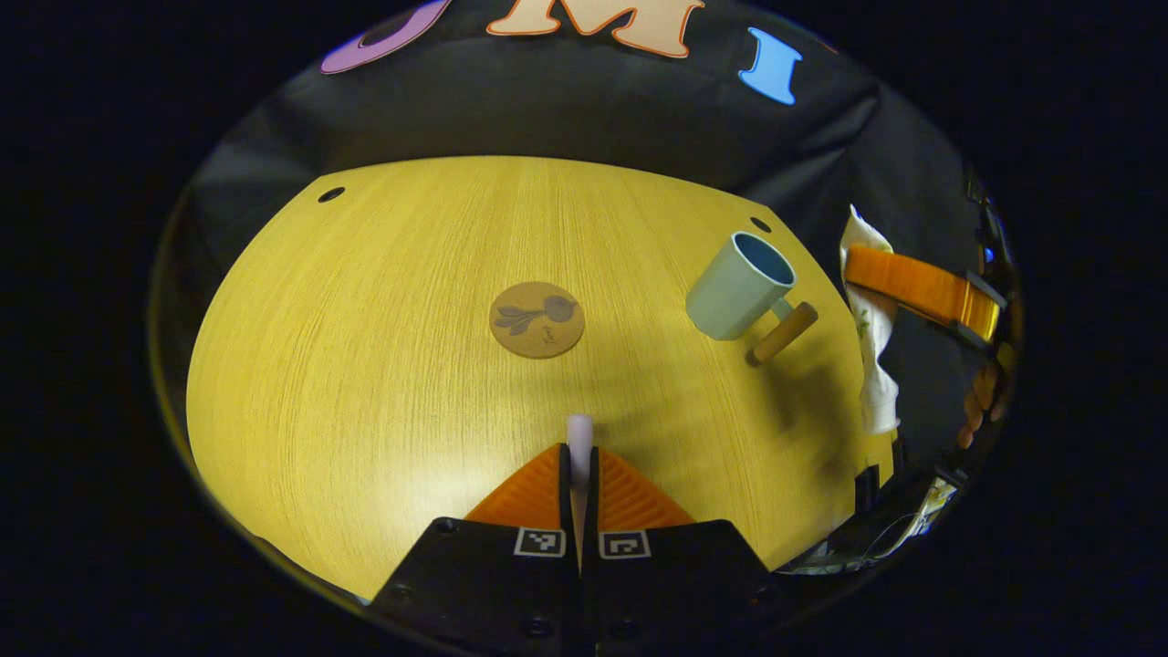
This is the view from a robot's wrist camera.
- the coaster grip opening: 8.3 cm.
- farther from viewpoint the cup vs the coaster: The coaster.
